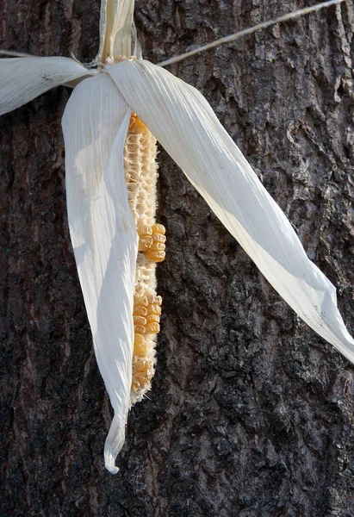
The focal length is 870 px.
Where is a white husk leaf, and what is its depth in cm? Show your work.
Position in the image: (103, 236)
Edges: (93, 77), (114, 470)
Size in the image = √((114 − 93)² + (470 − 77)²) = 394 px
Real size ≈ 23.7 cm
Distance from the camera = focal length × real size ÷ size in the image = 870 × 23.7 ÷ 394 = 52.3 cm
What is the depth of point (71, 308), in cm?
58.5
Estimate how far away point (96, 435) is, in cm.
57.0
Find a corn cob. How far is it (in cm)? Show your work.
Position in the image: (147, 250)
Edges: (137, 115), (142, 397)
Size in the image = √((142 − 137)² + (397 − 115)²) = 282 px
Real size ≈ 17.7 cm
Distance from the camera = focal length × real size ÷ size in the image = 870 × 17.7 ÷ 282 = 54.6 cm
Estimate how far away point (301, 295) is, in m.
0.513
